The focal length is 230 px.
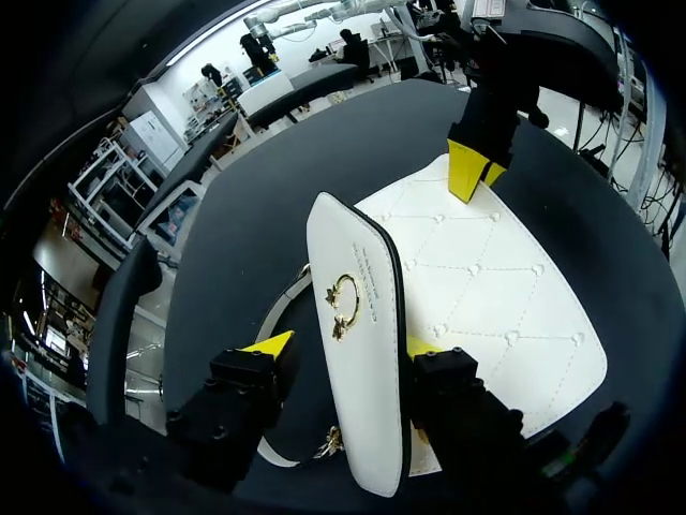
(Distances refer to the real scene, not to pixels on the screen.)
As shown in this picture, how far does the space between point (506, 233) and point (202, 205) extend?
2.049ft

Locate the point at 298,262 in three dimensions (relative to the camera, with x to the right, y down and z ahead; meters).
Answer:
(-0.048, 0.008, 0.247)

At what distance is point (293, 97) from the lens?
1054 mm

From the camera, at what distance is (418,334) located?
0.379 ft

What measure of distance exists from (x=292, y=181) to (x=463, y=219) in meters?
0.29

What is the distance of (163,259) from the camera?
32.96 inches

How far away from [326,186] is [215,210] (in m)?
0.29

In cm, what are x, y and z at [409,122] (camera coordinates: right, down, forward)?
(11.8, -23.1, 33.6)

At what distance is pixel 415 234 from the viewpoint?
0.15m

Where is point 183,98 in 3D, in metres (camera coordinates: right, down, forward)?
(-3.581, -3.542, 3.221)

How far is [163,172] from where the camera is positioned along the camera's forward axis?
320.8cm

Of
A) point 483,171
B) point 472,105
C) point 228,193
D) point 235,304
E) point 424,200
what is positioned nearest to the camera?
point 472,105

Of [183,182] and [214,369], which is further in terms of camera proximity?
[183,182]

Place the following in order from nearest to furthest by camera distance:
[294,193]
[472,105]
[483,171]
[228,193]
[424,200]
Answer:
[472,105]
[483,171]
[424,200]
[294,193]
[228,193]

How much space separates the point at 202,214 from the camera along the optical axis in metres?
0.47

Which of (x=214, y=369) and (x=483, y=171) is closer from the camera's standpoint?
(x=214, y=369)

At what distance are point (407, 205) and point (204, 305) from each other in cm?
29.2

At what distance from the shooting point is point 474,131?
4.33 inches

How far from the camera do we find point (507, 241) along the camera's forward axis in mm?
111

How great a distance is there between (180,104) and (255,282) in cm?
583.4

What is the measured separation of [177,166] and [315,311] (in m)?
2.20

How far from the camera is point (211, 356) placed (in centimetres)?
21.9
